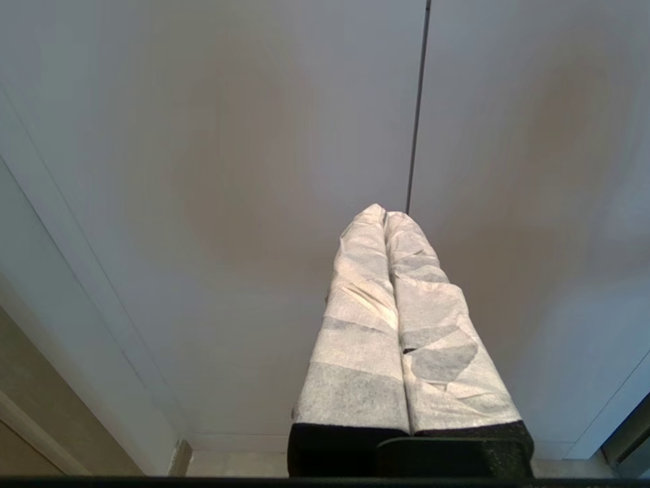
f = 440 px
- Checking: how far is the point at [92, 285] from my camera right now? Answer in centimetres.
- Approx. 83.3 cm
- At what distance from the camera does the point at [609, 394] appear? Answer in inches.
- Approx. 38.9 in
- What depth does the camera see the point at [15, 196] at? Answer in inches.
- Approx. 26.7 in
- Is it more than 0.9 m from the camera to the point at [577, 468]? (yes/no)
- Yes
